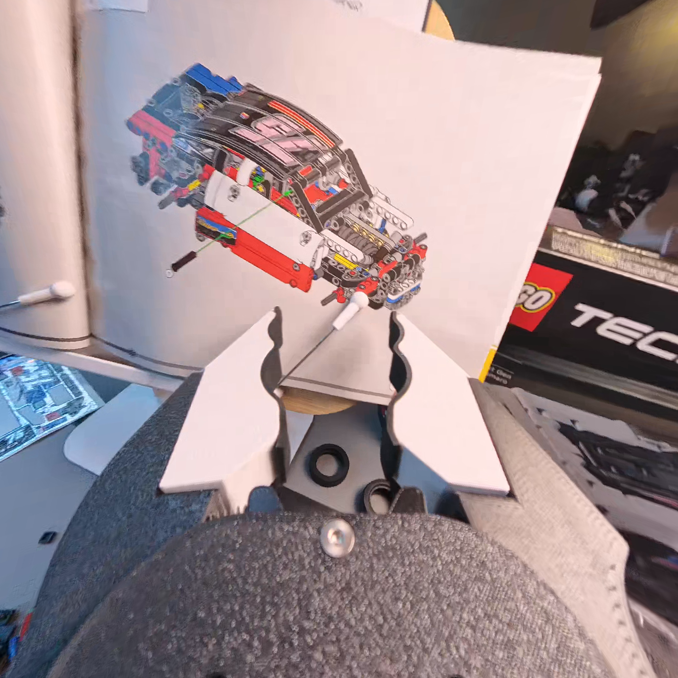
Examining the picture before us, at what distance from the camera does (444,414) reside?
7.9 cm

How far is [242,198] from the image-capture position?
145mm

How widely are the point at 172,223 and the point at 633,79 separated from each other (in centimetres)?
169.2

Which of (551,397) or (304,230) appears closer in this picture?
(304,230)

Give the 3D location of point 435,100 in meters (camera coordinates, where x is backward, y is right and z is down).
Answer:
(-0.137, 0.046, -0.115)

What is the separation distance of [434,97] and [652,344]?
0.17 meters

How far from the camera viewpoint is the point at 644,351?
0.16 m

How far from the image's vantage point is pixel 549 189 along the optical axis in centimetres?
14.4

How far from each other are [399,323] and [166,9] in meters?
0.17

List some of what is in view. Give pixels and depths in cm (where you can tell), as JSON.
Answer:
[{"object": "instruction booklet", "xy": [440, 165], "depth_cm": 14.5}, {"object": "wire page clip", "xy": [346, 311]}]

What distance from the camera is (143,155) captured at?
143 millimetres

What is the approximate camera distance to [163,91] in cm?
13.5

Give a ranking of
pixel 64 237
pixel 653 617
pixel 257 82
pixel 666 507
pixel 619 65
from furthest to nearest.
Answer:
pixel 619 65 → pixel 653 617 → pixel 666 507 → pixel 64 237 → pixel 257 82

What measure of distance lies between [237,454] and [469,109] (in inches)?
7.02

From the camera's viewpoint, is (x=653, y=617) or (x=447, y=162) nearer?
(x=447, y=162)

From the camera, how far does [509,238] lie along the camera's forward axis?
15.2cm

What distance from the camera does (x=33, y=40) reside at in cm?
13.2

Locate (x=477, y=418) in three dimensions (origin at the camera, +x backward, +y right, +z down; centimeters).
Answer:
(-7.7, 3.8, 2.1)
